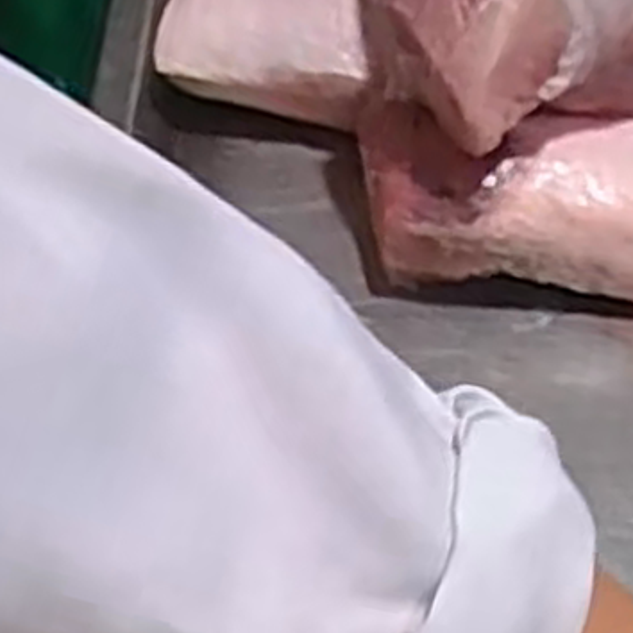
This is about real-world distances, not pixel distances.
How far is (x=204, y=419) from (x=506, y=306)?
47.1 centimetres

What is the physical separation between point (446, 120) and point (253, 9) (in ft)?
0.60

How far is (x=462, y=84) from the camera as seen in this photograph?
67.7 cm

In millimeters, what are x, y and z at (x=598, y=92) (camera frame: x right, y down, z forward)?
(146, -117, 712)

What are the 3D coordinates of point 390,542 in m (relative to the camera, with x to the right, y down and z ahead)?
(0.018, 0.054, 0.328)

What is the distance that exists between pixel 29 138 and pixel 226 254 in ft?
0.16

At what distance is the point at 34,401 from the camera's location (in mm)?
276

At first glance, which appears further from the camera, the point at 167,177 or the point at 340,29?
the point at 340,29

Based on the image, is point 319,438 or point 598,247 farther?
point 598,247

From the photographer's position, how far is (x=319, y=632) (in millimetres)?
324

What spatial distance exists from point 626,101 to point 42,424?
51.4 centimetres

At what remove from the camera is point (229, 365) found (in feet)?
1.03

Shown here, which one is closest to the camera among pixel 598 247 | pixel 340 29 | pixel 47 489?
pixel 47 489

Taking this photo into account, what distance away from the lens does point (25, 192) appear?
0.966 feet

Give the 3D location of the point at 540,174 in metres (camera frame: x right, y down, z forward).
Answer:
(0.117, -0.074, 0.718)

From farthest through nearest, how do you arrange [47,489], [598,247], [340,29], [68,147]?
[340,29] > [598,247] > [68,147] > [47,489]

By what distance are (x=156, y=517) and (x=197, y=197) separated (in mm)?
76

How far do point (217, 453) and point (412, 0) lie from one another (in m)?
0.42

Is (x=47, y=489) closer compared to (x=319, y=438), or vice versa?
(x=47, y=489)

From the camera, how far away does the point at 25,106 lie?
0.31 meters

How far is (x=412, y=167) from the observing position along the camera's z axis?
0.73 metres

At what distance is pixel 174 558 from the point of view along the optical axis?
0.980 feet

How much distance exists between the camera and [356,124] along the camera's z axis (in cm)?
80.7
